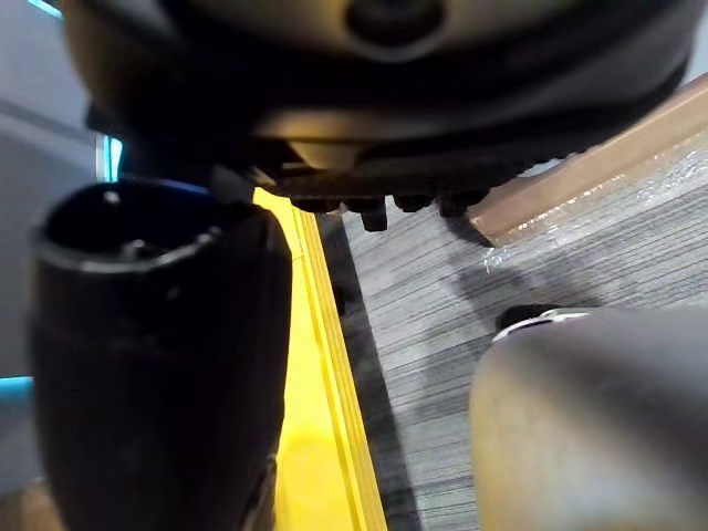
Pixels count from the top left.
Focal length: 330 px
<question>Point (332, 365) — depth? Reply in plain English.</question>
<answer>The distance between the lens and point (332, 365) is 54.0 centimetres.</answer>
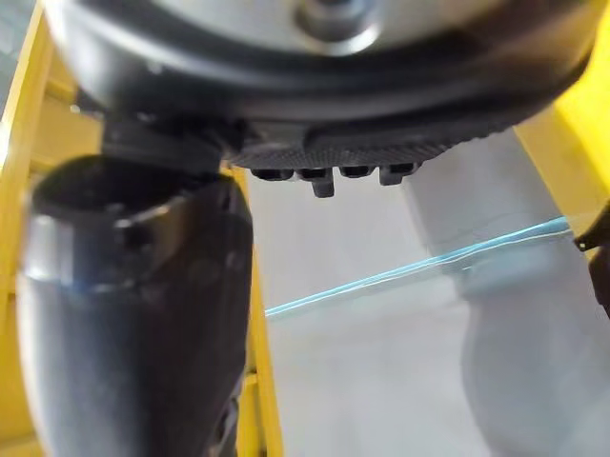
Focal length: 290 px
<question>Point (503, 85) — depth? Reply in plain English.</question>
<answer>The distance between the lens and point (503, 85) is 5.7 centimetres.</answer>
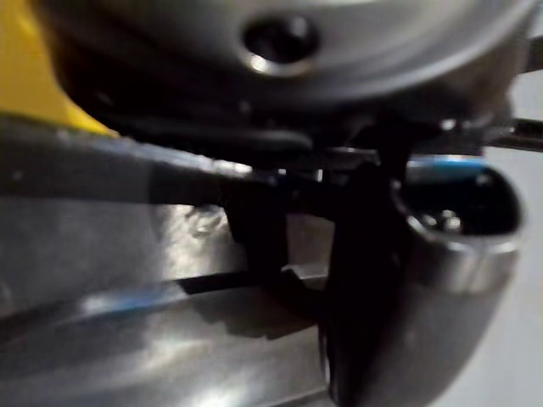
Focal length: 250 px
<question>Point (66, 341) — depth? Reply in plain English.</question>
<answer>The distance between the lens and point (66, 341) is 8.3 centimetres.</answer>
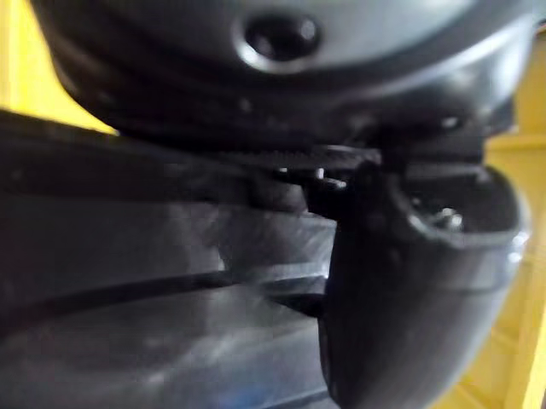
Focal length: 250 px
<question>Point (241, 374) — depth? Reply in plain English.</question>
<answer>The distance between the lens and point (241, 374) is 9.9 centimetres.</answer>
